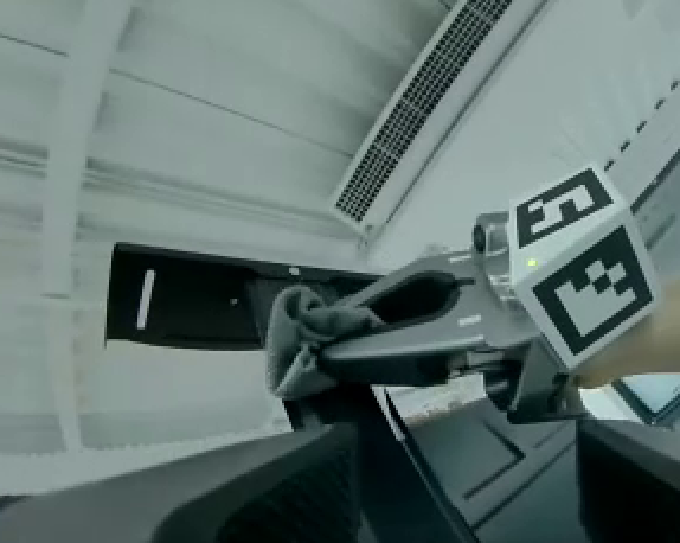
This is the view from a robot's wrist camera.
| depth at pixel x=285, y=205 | 1.63m |
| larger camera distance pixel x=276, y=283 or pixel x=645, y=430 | pixel x=276, y=283 |
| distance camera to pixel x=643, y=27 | 1.45m |
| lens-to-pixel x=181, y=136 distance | 1.25m |
